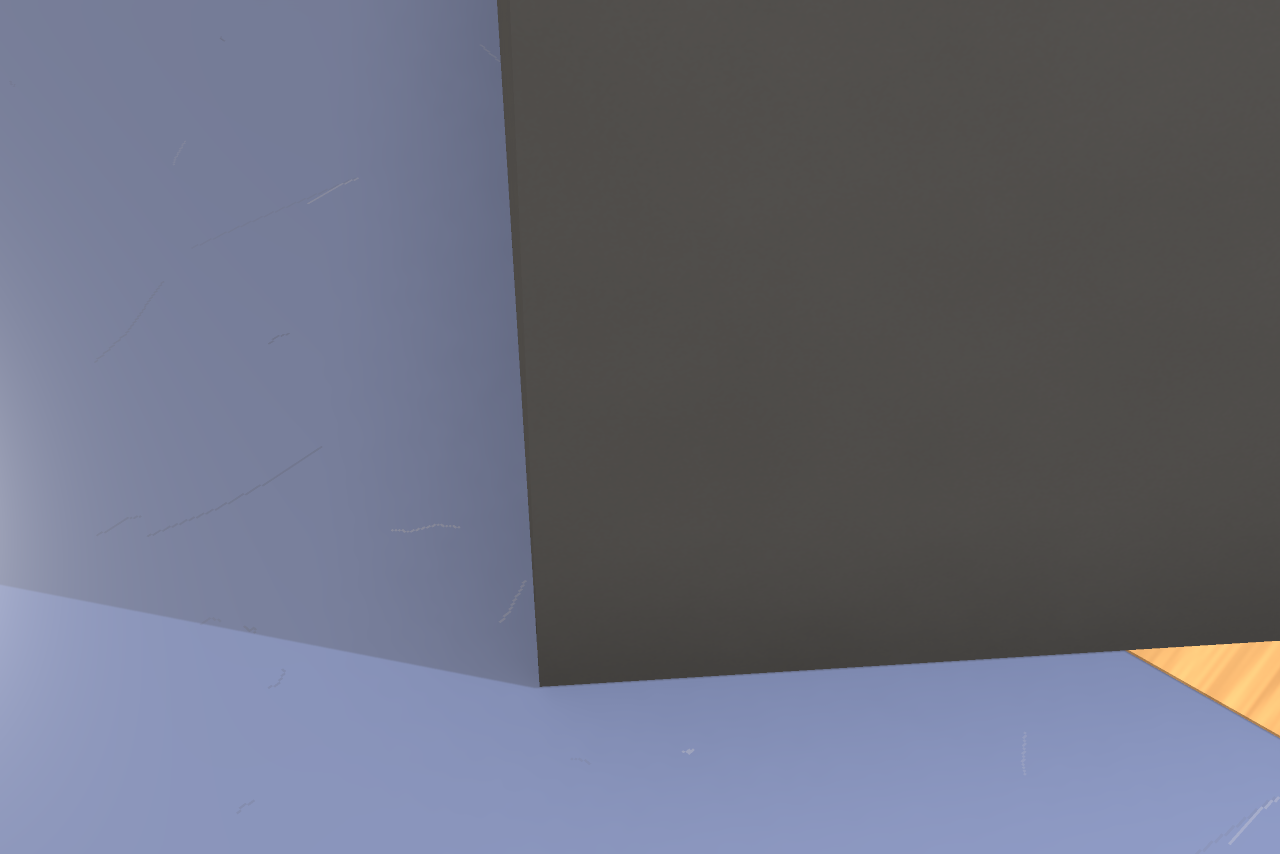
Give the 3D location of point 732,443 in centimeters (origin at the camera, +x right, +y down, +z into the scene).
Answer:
(1.4, 0.2, 30.6)

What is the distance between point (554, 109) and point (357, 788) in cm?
12.8

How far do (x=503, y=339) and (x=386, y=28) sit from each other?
0.11 meters

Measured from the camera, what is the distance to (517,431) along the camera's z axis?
1.275 ft

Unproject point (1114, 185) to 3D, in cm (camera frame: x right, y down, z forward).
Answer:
(6.5, -3.3, 27.7)

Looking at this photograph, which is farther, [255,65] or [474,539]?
[255,65]

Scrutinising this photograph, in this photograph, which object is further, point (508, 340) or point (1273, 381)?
point (508, 340)

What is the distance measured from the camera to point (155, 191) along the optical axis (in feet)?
1.44

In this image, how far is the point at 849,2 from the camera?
25.2 cm

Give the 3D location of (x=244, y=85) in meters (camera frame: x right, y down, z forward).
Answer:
(-0.091, -0.079, 0.467)

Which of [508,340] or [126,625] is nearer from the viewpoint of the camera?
[126,625]

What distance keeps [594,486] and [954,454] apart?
0.183 feet

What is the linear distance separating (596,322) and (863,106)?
0.164 feet

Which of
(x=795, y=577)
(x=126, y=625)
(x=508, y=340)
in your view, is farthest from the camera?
(x=508, y=340)

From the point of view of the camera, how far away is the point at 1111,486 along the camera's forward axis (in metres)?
0.32

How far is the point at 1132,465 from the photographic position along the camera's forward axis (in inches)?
12.50

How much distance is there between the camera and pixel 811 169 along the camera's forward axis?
0.886ft

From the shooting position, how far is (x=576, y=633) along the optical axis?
1.101ft

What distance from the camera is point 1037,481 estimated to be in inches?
12.53

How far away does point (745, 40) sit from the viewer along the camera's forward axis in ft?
0.83

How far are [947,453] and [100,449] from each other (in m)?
0.17

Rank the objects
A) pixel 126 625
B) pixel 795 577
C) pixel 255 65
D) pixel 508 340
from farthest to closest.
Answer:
pixel 255 65
pixel 508 340
pixel 126 625
pixel 795 577

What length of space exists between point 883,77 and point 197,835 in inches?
6.44
